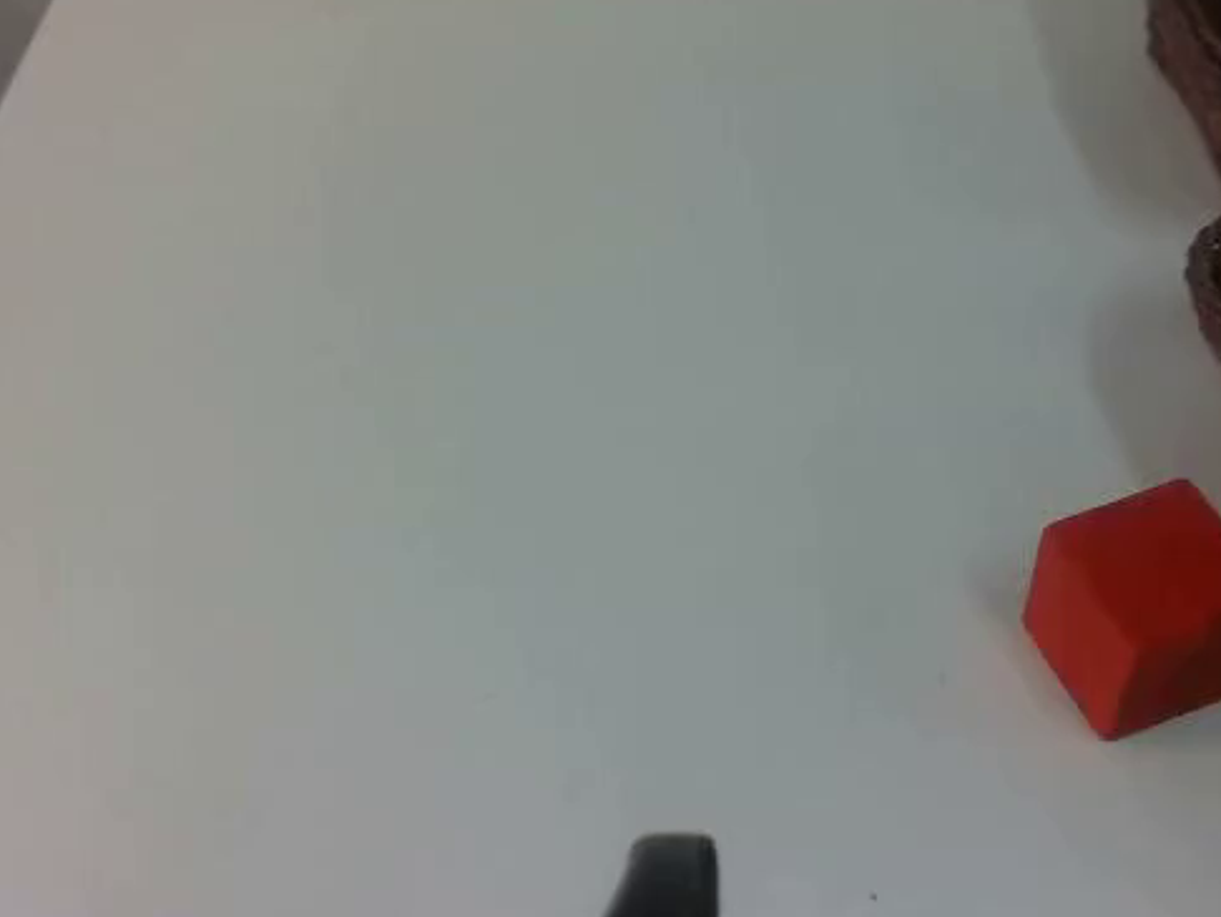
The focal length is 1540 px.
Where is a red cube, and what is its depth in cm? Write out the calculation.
Pixel: (1154, 606)
Opposite edges: (1112, 504), (1191, 710)
Span in pixels = √((1191 − 1112)² + (710 − 504)²) = 221 px
Actual span ≈ 6.5 cm
Distance = focal length × actual span ÷ span in pixels = 1540 × 6.5 ÷ 221 = 45.3 cm
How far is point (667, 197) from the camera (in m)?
0.630
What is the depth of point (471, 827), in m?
0.445
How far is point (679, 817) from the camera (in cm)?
44.5
